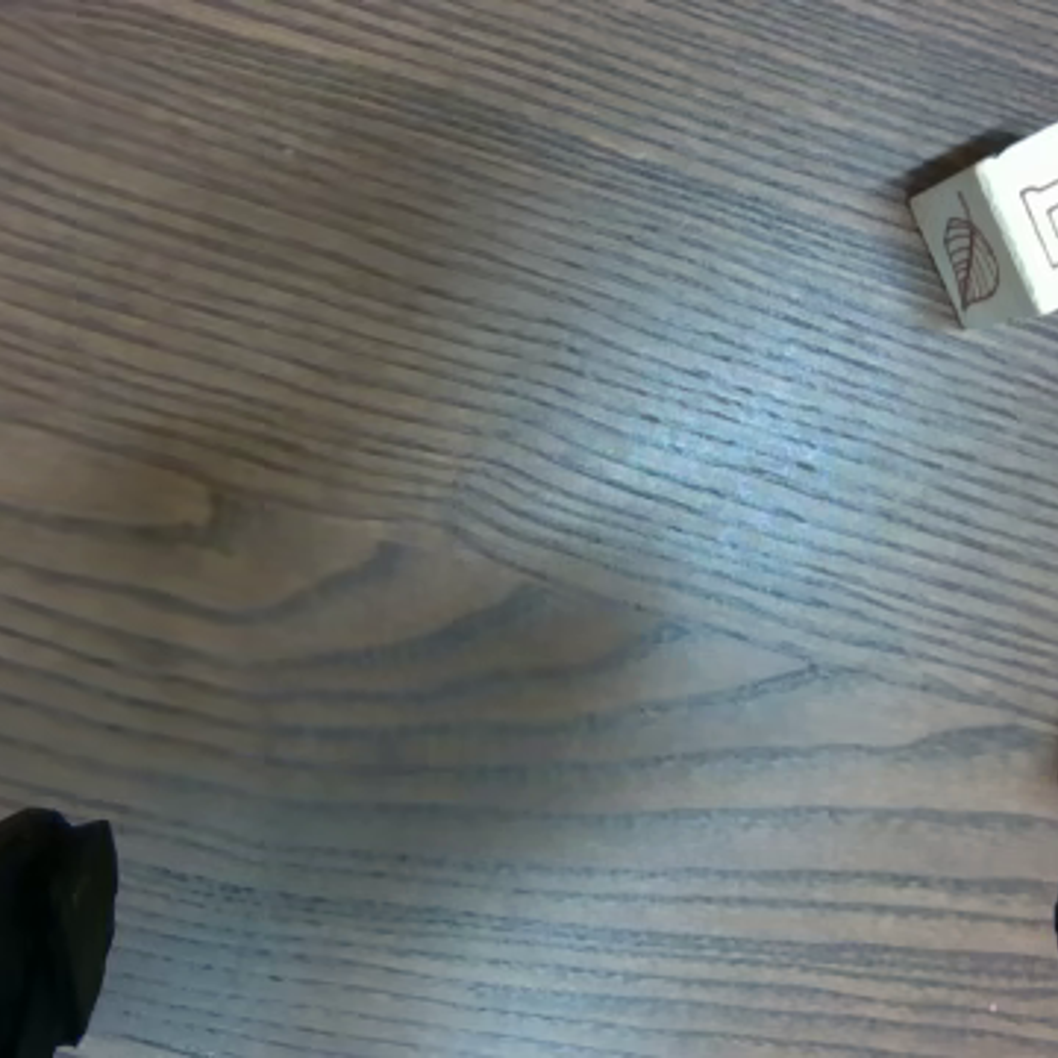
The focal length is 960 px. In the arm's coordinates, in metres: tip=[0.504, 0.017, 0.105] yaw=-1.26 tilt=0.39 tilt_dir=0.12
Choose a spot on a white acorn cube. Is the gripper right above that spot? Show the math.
White acorn cube: pixel (1047, 221)
Going straight down, the gripper lands at: (506, 653)
Gap right in the picture ≈ 0.096 m
Gap up in the picture ≈ 0.085 m
Picture right, in the arm's axes = (cos(yaw), sin(yaw)) = (cos(-1.26), sin(-1.26)) = (0.306, -0.952)
Picture up, in the arm's axes = (-sin(yaw), cos(yaw)) = (0.952, 0.306)
Move = gap right * picture right + gap up * picture up = 0.096 * (0.306, -0.952) + 0.085 * (0.952, 0.306) = (0.110, -0.065) m
Goal = tip + move = (0.504, 0.017) + (0.110, -0.065) = (0.614, -0.048) m
Distance to move = sqrt(0.110^2 + (-0.065)^2) = 0.128 m
Lined up (within 0.02 m)? 0.128 >= 0.02, so no
